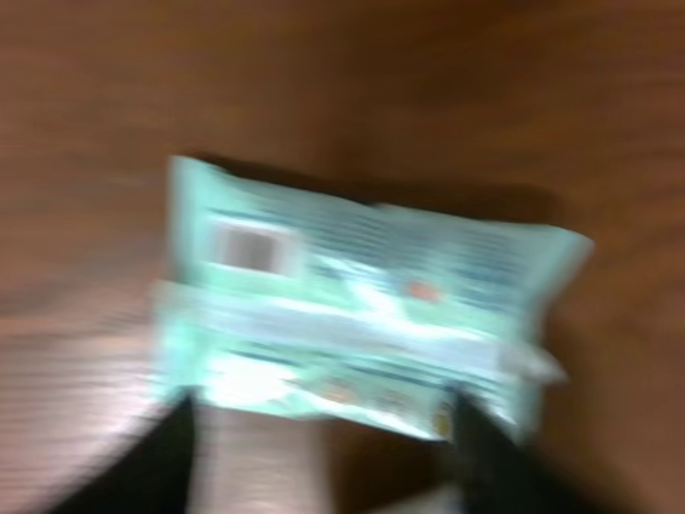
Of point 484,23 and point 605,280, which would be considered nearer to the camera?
point 484,23

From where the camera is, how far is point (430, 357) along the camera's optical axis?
5.92 inches

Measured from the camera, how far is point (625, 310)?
0.182 meters

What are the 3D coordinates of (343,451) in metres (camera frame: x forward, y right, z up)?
(0.183, 0.000, -0.077)

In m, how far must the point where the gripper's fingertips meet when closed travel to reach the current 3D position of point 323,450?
0.097

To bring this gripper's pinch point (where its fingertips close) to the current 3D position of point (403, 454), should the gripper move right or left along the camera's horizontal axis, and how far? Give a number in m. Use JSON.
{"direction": "right", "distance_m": 0.029}

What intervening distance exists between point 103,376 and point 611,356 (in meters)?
0.195

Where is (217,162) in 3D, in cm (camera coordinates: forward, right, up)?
(15.9, -4.4, 3.3)

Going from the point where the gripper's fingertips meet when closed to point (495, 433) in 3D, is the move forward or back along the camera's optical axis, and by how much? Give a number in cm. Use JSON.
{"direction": "back", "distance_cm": 2.0}

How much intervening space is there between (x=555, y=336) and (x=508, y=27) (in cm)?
11.3

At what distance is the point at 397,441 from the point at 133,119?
6.10 inches

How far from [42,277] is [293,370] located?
3.84 inches

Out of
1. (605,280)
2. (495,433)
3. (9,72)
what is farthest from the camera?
(605,280)

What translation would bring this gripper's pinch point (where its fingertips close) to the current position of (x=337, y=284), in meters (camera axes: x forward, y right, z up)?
(0.052, 0.004, 0.026)

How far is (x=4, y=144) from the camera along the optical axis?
0.152 meters

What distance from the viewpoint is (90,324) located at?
0.165m

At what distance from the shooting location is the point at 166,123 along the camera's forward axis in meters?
0.155

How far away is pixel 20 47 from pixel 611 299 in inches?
9.01

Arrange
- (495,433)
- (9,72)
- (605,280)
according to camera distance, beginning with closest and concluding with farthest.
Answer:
(495,433), (9,72), (605,280)

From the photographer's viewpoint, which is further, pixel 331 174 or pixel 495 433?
pixel 331 174

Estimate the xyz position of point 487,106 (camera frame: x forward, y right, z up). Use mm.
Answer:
(164, 50, 53)

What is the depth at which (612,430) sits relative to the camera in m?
0.191

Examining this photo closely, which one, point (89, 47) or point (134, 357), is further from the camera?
point (134, 357)

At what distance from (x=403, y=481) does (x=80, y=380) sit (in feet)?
0.433

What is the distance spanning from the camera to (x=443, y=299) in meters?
0.148

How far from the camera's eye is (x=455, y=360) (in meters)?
0.150

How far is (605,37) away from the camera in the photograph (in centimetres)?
16.3
